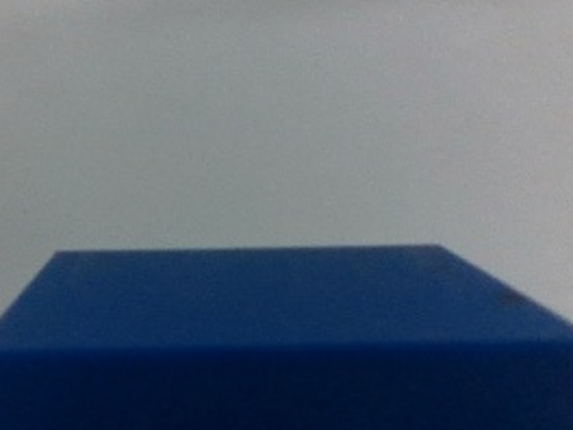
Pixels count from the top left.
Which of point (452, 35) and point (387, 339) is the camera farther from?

Point (452, 35) is further away.

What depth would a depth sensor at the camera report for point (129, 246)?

It's about 24.9 centimeters away.

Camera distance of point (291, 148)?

The camera is 25.6 centimeters from point (291, 148).

